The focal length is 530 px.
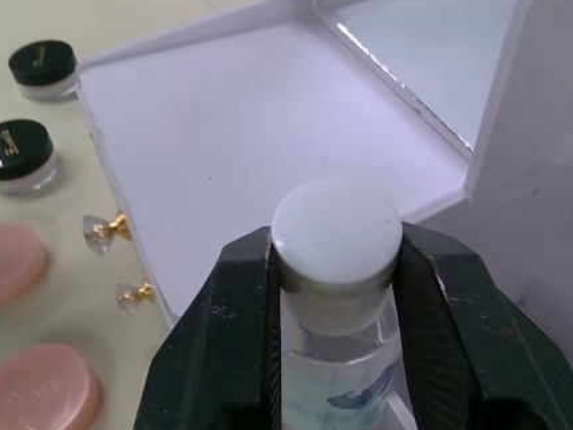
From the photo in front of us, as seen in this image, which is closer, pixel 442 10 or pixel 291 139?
pixel 291 139

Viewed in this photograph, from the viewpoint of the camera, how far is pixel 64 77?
0.43 meters

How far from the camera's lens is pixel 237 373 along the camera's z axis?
0.204 feet

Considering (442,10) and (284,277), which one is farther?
(442,10)

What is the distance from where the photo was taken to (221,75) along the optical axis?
253mm

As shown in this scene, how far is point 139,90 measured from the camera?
246mm

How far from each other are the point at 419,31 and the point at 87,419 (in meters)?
0.26

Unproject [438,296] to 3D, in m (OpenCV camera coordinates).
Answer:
(0.021, 0.011, 0.071)

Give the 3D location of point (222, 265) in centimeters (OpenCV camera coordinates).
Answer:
(-0.9, 0.7, 7.9)

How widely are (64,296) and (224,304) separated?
0.892 feet

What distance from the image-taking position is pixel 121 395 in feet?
0.90

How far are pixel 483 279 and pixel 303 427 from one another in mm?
77

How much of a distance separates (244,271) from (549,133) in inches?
5.49

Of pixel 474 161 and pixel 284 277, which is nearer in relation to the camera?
pixel 284 277

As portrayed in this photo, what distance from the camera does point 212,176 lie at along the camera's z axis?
207mm

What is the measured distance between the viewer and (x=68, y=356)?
276mm

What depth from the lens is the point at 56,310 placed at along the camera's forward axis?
30.5 centimetres

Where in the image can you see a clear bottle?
(332, 374)
